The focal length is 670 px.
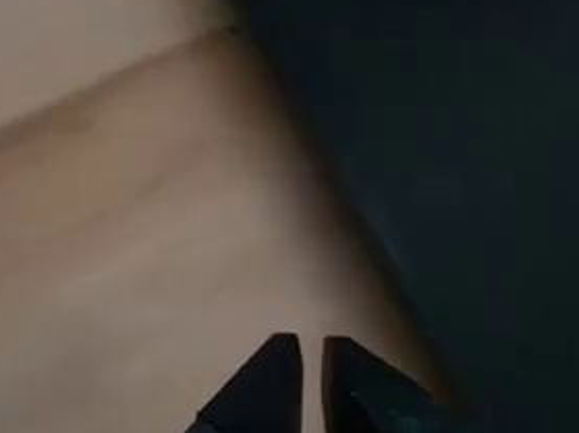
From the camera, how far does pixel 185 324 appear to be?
0.19 meters

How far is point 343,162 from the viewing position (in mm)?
208

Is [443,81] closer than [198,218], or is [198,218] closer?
[198,218]

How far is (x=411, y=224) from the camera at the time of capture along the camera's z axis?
8.64 inches

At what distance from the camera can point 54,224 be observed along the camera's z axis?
0.587 ft

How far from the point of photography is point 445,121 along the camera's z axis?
0.23 meters

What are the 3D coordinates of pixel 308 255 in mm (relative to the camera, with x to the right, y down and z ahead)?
(5, 12, 205)

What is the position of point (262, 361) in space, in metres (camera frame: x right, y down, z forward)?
(-0.004, 0.020, 0.091)

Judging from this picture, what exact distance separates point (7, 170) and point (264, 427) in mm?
134

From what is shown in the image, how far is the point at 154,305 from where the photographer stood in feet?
0.61

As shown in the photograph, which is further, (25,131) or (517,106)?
(517,106)

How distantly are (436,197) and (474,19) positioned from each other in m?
0.07

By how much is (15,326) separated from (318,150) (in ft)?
0.33

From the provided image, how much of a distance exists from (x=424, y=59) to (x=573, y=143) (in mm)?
66

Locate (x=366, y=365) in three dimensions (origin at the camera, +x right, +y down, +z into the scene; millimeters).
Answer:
(10, 20, 91)

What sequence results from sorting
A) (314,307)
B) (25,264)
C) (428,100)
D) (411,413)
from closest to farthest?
(411,413) → (25,264) → (314,307) → (428,100)

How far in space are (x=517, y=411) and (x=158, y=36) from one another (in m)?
0.17

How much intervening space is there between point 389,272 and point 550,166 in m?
0.09

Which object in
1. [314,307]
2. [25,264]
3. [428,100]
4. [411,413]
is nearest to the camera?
[411,413]

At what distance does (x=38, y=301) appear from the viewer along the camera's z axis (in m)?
0.17

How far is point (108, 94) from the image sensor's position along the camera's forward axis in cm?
19.2

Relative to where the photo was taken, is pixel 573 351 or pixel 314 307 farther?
pixel 573 351

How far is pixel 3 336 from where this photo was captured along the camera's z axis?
0.552 ft
